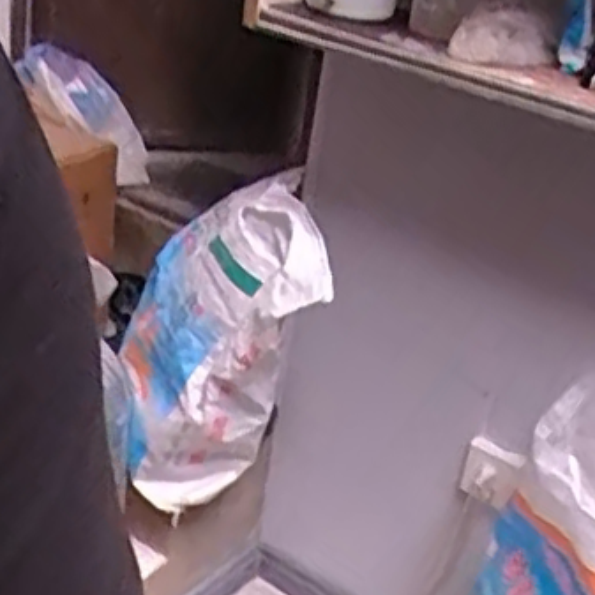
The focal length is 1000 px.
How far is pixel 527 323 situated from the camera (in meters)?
1.515

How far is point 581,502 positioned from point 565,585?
0.142 m

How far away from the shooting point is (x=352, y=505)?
1.831m

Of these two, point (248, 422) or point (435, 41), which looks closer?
point (435, 41)

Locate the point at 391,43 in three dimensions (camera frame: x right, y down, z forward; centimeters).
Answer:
(11.2, -30.6, 120.9)

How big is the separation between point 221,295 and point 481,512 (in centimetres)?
58.0

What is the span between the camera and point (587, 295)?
4.597 ft

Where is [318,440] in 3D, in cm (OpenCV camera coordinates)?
(3.9, 26.8, 187.0)

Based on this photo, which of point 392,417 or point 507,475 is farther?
point 392,417

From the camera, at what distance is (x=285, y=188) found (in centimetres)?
142.0

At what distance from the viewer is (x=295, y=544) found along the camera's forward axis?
1.892 m

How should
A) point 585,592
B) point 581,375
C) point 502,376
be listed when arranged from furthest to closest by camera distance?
point 502,376 > point 581,375 > point 585,592

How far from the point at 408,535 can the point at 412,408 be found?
0.758 ft

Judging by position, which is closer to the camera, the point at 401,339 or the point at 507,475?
the point at 507,475

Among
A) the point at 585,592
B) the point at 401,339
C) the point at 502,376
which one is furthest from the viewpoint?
the point at 401,339

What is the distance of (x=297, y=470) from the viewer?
1.899 metres

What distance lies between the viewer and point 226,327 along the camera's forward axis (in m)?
1.394

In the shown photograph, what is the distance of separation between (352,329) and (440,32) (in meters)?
0.696

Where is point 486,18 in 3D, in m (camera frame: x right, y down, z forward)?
(0.230, -0.341, 1.233)

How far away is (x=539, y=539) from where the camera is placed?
1245 millimetres

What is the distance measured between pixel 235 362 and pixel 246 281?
0.114m

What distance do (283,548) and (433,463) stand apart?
38.6 centimetres

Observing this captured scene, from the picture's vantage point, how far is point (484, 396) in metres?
1.574
